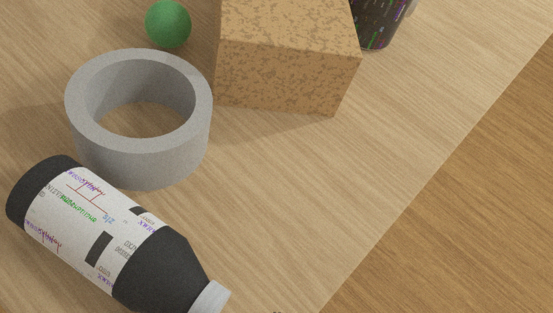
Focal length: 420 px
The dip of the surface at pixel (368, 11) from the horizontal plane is 90°.
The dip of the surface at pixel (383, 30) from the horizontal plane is 90°.
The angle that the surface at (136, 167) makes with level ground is 90°.
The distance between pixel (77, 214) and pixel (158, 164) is 6.5 centimeters.
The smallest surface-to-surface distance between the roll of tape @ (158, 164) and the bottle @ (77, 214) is 1.0 centimeters.
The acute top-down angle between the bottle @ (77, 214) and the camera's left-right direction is 31°.
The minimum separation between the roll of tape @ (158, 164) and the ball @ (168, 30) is 4.5 centimeters.
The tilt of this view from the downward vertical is 38°.
